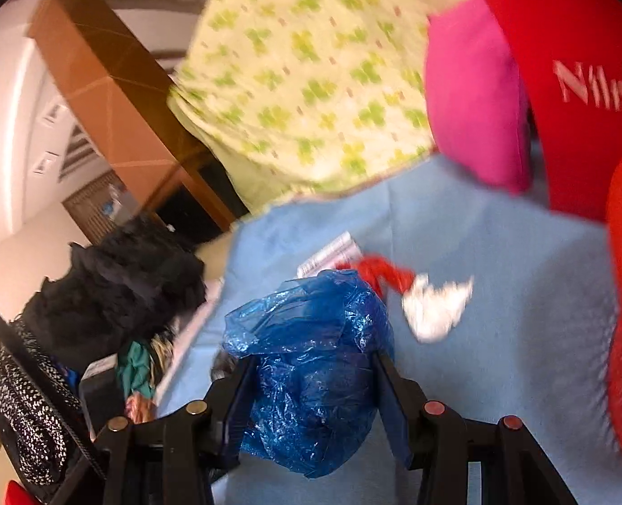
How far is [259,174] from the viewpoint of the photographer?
115.2 centimetres

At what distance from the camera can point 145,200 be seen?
3.811 feet

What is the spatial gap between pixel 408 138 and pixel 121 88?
1.20 metres

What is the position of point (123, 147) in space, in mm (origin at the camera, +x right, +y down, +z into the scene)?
(-874, -524, 1023)

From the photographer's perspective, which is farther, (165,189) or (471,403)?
(165,189)

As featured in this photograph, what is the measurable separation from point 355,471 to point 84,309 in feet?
3.03

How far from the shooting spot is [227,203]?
3.871 ft

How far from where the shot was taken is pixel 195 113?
102.3cm

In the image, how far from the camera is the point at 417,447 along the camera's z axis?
5.7cm

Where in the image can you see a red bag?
(578,77)

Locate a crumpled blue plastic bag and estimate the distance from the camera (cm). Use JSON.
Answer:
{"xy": [308, 369], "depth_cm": 9.9}

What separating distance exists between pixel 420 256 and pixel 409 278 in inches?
2.22

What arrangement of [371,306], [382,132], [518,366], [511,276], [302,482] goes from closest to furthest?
1. [371,306]
2. [518,366]
3. [302,482]
4. [511,276]
5. [382,132]

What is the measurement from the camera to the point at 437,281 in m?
0.31

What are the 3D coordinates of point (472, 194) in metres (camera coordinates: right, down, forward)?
(0.268, -0.103, 0.401)

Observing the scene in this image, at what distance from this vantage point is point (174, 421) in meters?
0.06

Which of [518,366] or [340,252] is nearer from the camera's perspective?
[518,366]

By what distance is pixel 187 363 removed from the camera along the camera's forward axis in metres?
0.55

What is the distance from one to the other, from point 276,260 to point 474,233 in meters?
0.49
